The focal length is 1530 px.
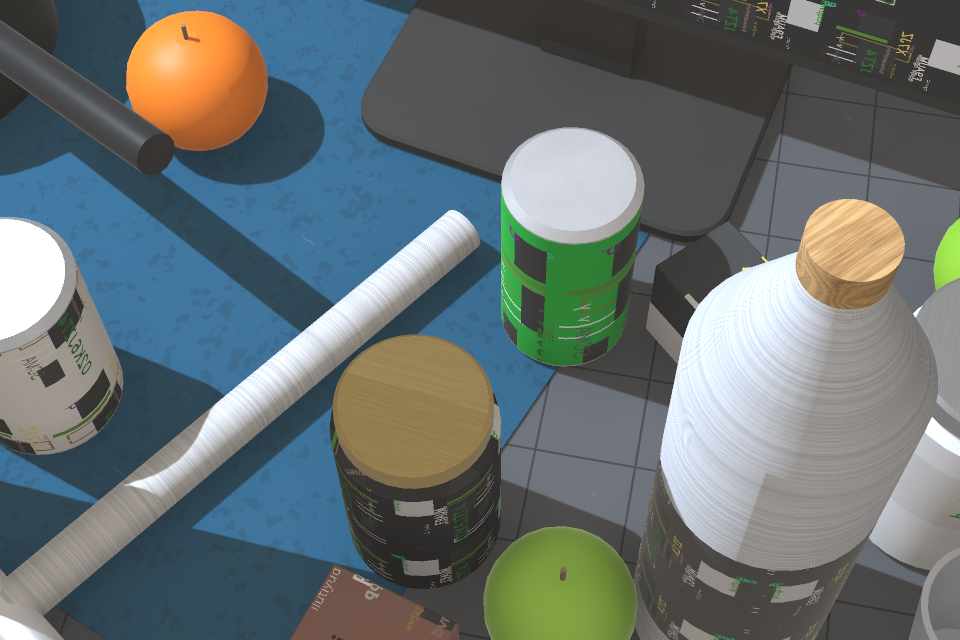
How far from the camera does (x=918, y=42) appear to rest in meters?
0.75

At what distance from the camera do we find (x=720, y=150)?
2.789 feet

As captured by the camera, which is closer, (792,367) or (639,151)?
(792,367)

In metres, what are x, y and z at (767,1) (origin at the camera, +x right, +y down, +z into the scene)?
(0.145, -0.160, 0.769)

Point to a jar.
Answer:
(418, 460)

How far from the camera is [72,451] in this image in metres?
0.77

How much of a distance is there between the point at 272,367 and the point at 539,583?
187 mm

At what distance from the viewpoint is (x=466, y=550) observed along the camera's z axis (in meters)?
0.70

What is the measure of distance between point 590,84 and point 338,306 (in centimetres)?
20.7

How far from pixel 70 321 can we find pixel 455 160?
24.8cm

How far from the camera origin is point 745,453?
0.51 meters

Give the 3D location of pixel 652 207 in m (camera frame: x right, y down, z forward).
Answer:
(0.094, -0.061, 0.831)

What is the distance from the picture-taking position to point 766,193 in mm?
849

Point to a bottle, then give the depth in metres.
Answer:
(784,436), 0.498 metres

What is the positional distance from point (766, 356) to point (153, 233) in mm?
444

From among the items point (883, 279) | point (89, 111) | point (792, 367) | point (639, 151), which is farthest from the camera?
point (639, 151)

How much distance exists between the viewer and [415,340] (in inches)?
25.79

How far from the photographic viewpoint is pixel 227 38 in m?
0.82

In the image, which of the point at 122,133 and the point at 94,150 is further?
the point at 94,150
